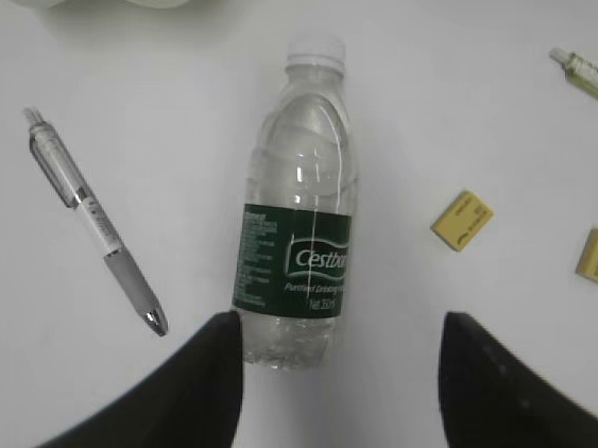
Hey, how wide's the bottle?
2.2 inches
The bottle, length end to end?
6.8 inches
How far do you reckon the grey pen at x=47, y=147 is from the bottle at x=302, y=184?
5.9 inches
